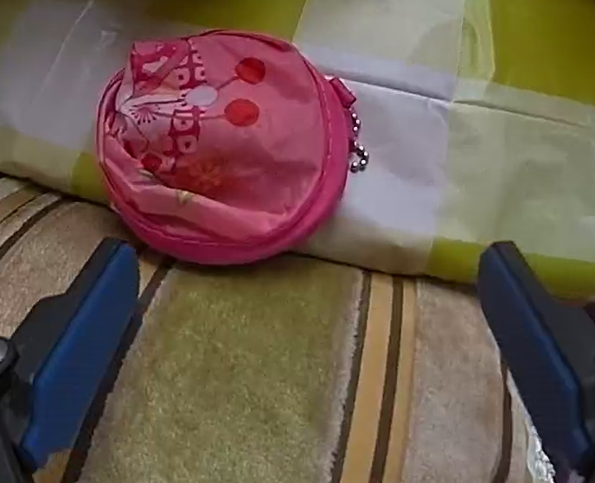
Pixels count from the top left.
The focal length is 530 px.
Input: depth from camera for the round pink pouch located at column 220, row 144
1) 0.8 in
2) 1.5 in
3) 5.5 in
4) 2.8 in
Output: 3
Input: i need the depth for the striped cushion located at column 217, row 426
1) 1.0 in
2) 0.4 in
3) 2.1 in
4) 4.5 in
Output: 4
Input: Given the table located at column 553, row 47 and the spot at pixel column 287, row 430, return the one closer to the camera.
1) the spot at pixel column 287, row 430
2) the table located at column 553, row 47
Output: 1
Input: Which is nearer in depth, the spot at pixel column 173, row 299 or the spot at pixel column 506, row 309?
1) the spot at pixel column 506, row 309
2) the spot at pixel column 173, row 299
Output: 1
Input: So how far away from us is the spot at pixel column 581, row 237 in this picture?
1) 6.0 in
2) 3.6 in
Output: 1
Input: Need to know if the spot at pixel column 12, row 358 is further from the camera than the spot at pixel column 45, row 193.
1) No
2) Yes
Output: 1
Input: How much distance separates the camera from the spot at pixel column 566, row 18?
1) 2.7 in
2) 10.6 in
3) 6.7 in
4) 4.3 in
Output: 3
